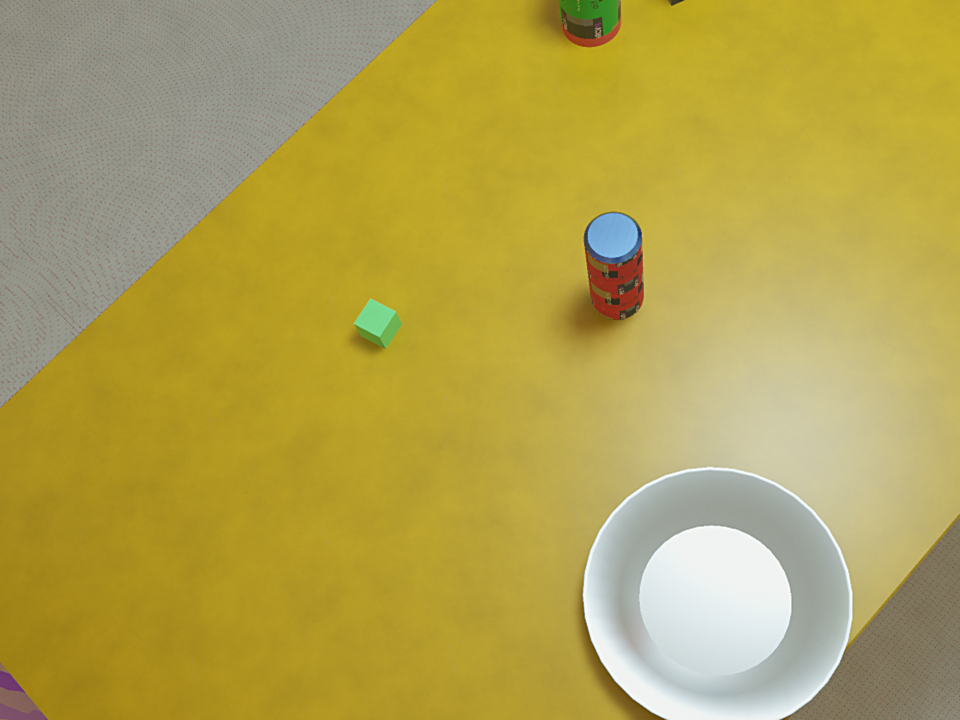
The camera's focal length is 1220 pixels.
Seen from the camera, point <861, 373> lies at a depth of 116.0 cm.
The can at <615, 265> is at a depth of 109.9 cm.
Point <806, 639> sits 106.6 cm from the camera.
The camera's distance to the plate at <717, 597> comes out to 109.6 cm.
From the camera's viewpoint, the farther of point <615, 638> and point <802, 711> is point <802, 711>.
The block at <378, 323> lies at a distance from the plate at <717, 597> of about 41.9 cm.
